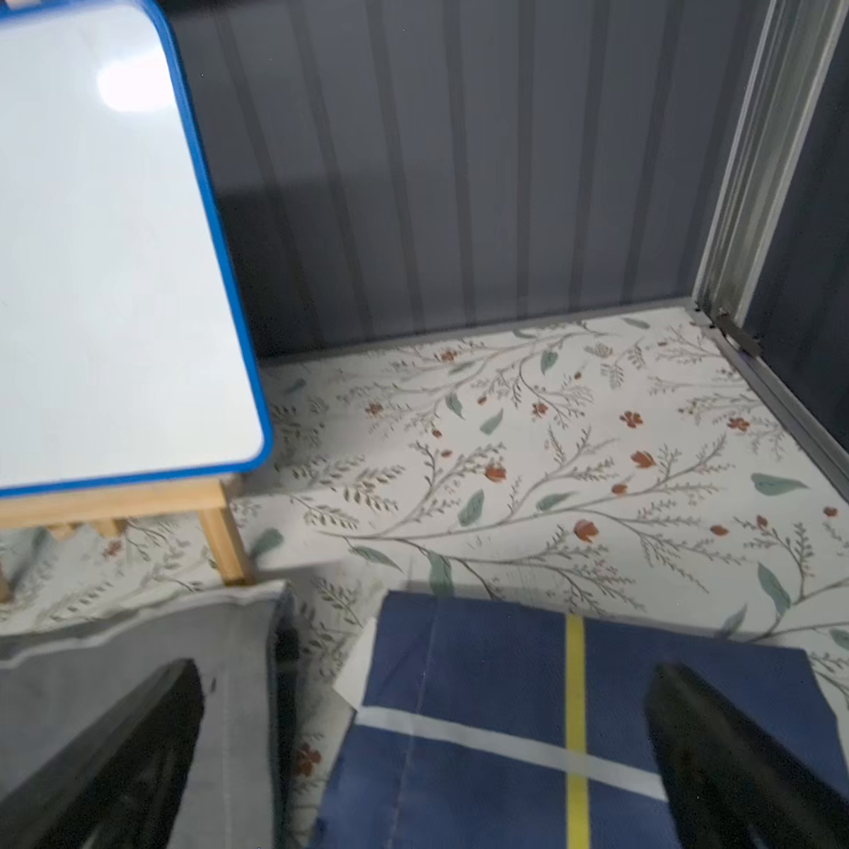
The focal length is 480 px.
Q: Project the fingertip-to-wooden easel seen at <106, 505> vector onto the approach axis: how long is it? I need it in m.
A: 0.150
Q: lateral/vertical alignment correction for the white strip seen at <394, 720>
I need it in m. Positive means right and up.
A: -0.019, -0.143
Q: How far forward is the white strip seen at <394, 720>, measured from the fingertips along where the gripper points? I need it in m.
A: 0.086
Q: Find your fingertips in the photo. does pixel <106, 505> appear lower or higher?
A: higher
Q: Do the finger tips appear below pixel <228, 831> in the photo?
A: no
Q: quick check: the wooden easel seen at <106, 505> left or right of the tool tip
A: left
